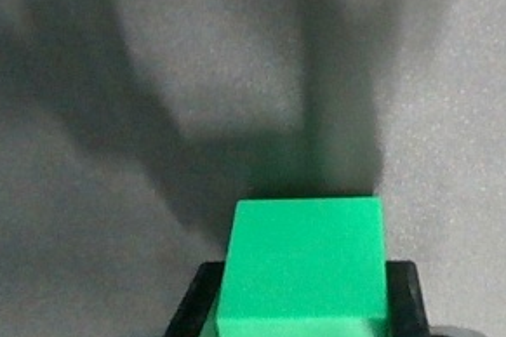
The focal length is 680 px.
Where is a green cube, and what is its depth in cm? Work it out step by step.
Location: (303, 329)
Endpoints: (216, 306), (388, 306)
Size in pixels = 388 - 216 = 172 px
True size ≈ 3.4 cm
Depth = focal length * true size / size in pixels = 680 * 3.4 / 172 = 13.4 cm
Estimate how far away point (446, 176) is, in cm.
17.2
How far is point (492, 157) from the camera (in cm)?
17.0
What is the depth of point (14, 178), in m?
0.158
